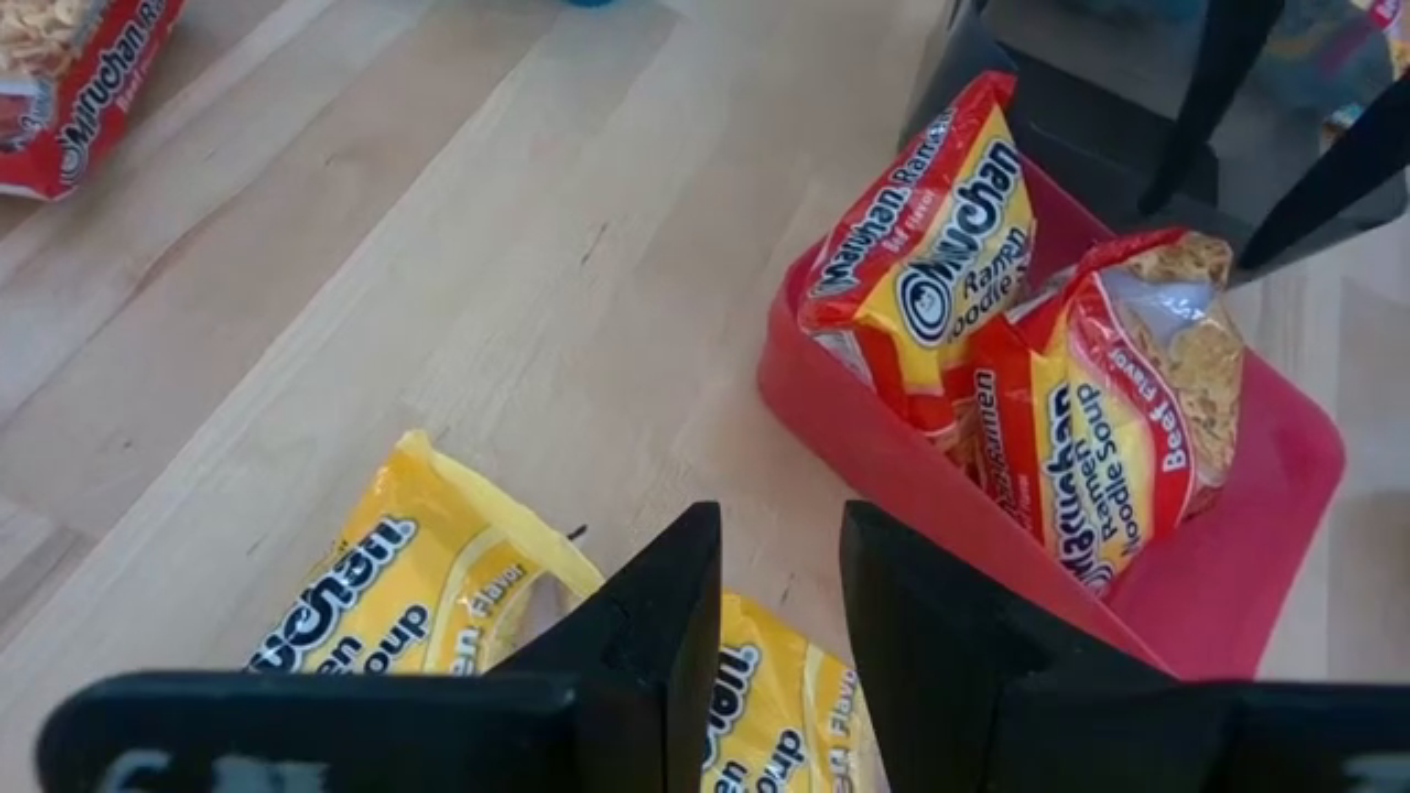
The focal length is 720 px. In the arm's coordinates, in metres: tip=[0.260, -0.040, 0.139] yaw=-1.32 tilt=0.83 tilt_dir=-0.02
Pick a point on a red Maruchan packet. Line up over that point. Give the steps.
Red Maruchan packet: at (922, 256)
Where the gripper would land: (624, 643)
Error right in the image ≈ 0.072 m
Error up in the image ≈ 0.105 m
Image right, in the arm's axes = (cos(yaw), sin(yaw)) = (cos(-1.32), sin(-1.32)) = (0.248, -0.969)
Image up, in the arm's axes = (-sin(yaw), cos(yaw)) = (0.969, 0.248)
Move = error right × image right + error up × image up = 0.072 × (0.248, -0.969) + 0.105 × (0.969, 0.248) = (0.120, -0.044) m
Target = tip + move = (0.260, -0.040) + (0.120, -0.044) = (0.380, -0.084) m
Length of the move = √(0.120² + (-0.044)²) = 0.128 m
Lined up to begin with (within 0.02 m)? 0.128 ≥ 0.02, so no
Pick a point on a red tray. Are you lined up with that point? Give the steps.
Red tray: at (1192, 606)
Where the gripper would land: (624, 643)
Error right in the image ≈ 0.189 m
Error up in the image ≈ 0.011 m
Image right, in the arm's axes = (cos(yaw), sin(yaw)) = (cos(-1.32), sin(-1.32)) = (0.248, -0.969)
Image up, in the arm's axes = (-sin(yaw), cos(yaw)) = (0.969, 0.248)
Move = error right × image right + error up × image up = 0.189 × (0.248, -0.969) + 0.011 × (0.969, 0.248) = (0.058, -0.180) m
Target = tip + move = (0.260, -0.040) + (0.058, -0.180) = (0.318, -0.220) m
Length of the move = √(0.058² + (-0.180)²) = 0.189 m
Lined up (within 0.02 m)? 0.189 ≥ 0.02, so no
